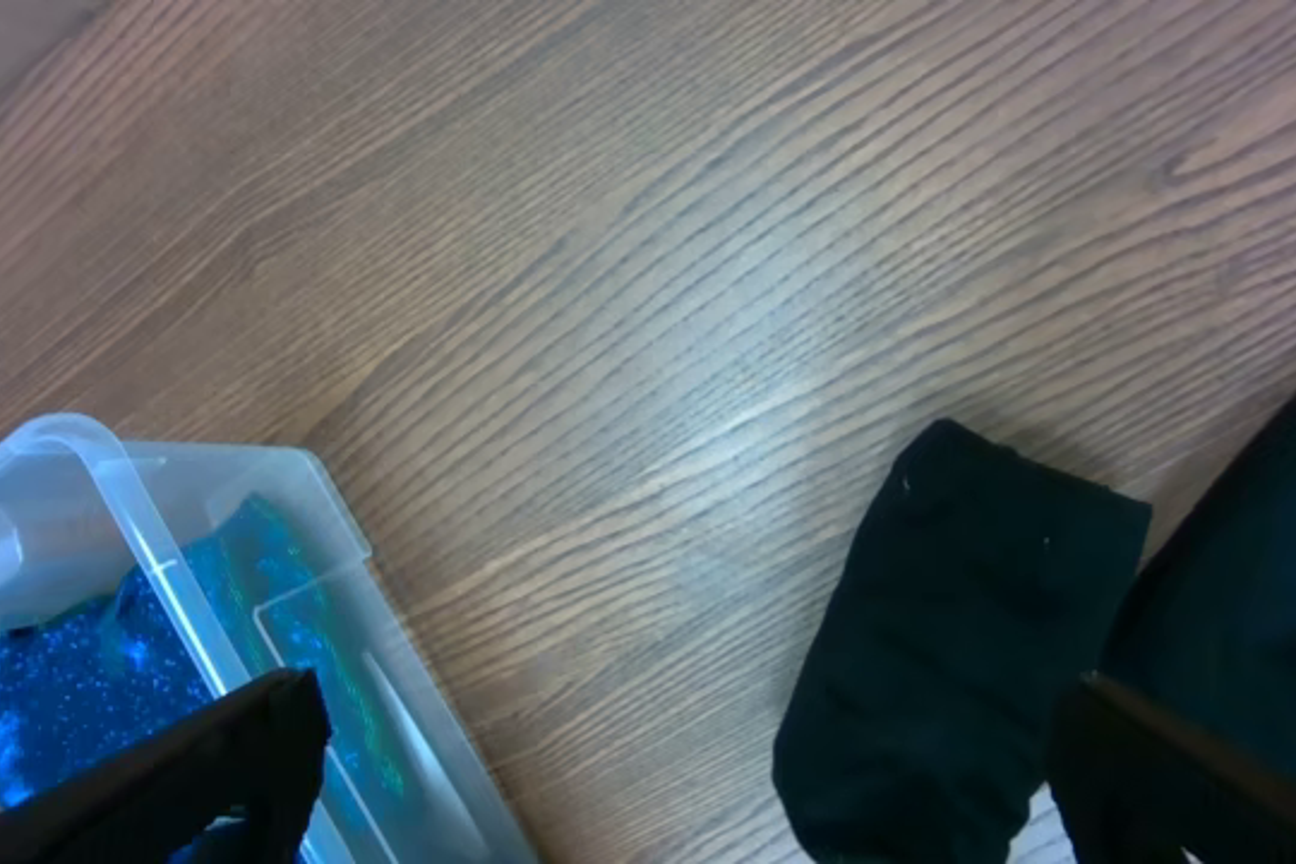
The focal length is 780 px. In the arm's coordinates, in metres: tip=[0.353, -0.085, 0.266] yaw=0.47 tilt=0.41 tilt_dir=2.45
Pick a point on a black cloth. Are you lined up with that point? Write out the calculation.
Black cloth: pixel (992, 562)
Spot straight below the gripper: (787, 471)
Gap right in the image ≈ 0.086 m
Gap up in the image ≈ -0.031 m
Image right, in the arm's axes = (cos(yaw), sin(yaw)) = (cos(0.47), sin(0.47)) = (0.892, 0.453)
Image up, in the arm's axes = (-sin(yaw), cos(yaw)) = (-0.453, 0.892)
Move = gap right × image right + gap up × image up = 0.086 × (0.892, 0.453) + (-0.031) × (-0.453, 0.892) = (0.091, 0.011) m
Goal = tip + move = (0.353, -0.085) + (0.091, 0.011) = (0.444, -0.074) m
Length of the move = √(0.091² + 0.011²) = 0.092 m
Lined up (within 0.02 m)? 0.092 ≥ 0.02, so no
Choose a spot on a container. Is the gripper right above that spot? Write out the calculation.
Container: pixel (80, 505)
Spot straight below the gripper: (787, 471)
Gap right in the image ≈ -0.304 m
Gap up in the image ≈ -0.015 m
Image right, in the arm's axes = (cos(yaw), sin(yaw)) = (cos(0.47), sin(0.47)) = (0.892, 0.453)
Image up, in the arm's axes = (-sin(yaw), cos(yaw)) = (-0.453, 0.892)
Move = gap right × image right + gap up × image up = -0.304 × (0.892, 0.453) + (-0.015) × (-0.453, 0.892) = (-0.264, -0.151) m
Goal = tip + move = (0.353, -0.085) + (-0.264, -0.151) = (0.089, -0.236) m
Length of the move = √((-0.264)² + (-0.151)²) = 0.304 m
Lined up (within 0.02 m)? 0.304 ≥ 0.02, so no
